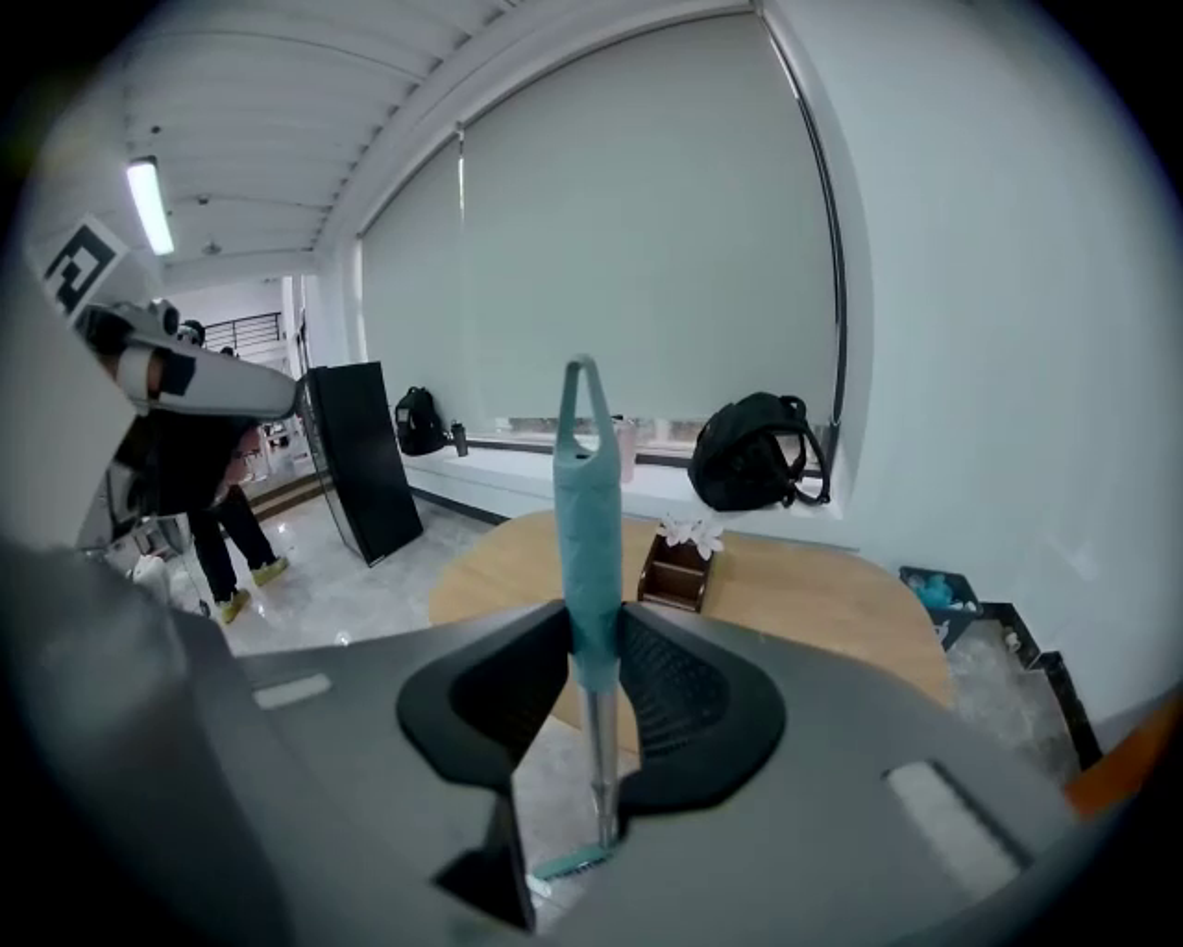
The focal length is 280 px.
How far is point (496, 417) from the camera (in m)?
1.595
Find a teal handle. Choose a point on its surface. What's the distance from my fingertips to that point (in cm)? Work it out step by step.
Where the fingertips would meet: at (578, 600), depth ~ 10.7 cm
Teal handle: at (585, 478), depth ~ 8.9 cm
Ahead = object depth - fingertip depth = 8.9 - 10.7 = -1.8 cm
Right of the fingertips ~ 0.4 cm
Down from the fingertips ~ -5.0 cm
Distance = sqrt(ahead**2 + right**2 + down**2) = sqrt((-1.8)**2 + 0.4**2 + (-5.0)**2) = 5.3 cm
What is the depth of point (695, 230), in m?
0.788
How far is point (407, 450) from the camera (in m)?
1.920
